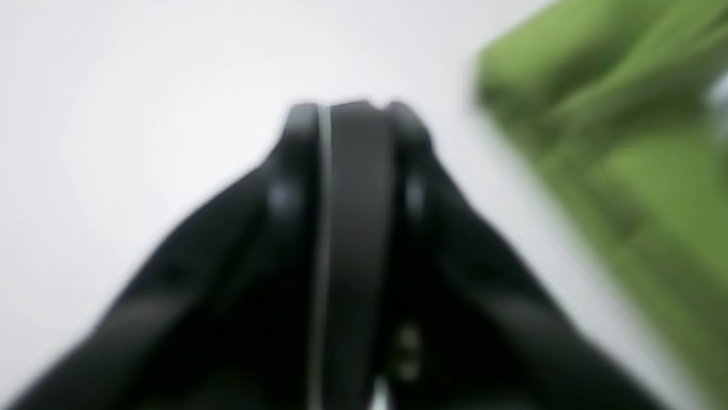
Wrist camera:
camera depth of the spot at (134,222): 0.22m
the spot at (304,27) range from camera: 0.23m
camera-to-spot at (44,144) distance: 0.23m
